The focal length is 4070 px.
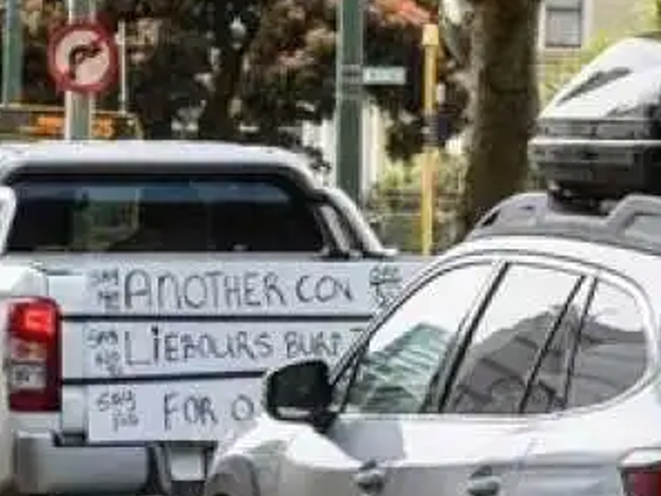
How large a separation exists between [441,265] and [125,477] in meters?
4.16

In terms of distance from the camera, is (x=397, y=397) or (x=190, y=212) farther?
(x=190, y=212)

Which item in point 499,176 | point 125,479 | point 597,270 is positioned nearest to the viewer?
point 597,270

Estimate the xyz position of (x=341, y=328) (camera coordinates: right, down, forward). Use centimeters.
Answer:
(4, 29, 1478)

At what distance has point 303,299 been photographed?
48.4 ft

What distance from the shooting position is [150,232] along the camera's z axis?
15.6 metres

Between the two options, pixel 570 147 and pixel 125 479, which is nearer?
pixel 570 147

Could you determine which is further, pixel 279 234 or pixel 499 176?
pixel 499 176

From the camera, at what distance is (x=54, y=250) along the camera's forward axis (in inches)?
610

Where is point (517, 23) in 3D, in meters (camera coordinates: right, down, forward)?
(1.13, -1.36, 24.54)

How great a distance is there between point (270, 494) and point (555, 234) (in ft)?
5.15

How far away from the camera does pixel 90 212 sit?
616 inches

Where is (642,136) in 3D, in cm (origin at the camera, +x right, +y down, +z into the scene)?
(78, -28, 1011)

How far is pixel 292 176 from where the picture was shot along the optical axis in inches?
619

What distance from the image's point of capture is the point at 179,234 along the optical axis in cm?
1565

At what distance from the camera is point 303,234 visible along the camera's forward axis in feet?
51.8

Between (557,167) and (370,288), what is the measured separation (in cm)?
447

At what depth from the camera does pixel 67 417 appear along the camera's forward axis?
1430 centimetres

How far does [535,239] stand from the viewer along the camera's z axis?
384 inches

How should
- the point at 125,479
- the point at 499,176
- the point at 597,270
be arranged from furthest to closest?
the point at 499,176
the point at 125,479
the point at 597,270

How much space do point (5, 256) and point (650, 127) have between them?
5.47 meters

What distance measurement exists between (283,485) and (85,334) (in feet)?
12.0

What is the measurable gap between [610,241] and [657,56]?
4.39 feet
